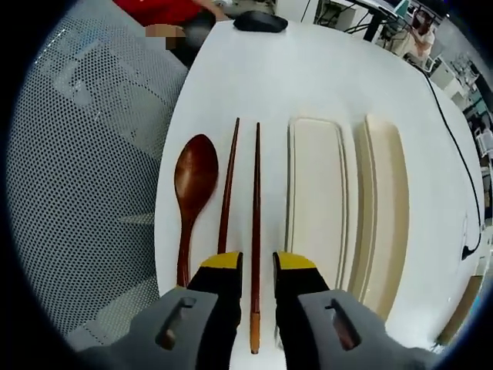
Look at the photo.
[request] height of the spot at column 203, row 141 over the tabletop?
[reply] about 1.6 centimetres
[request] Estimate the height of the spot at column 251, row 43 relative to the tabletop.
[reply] about 0.0 centimetres
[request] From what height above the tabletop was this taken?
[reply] about 13.5 centimetres
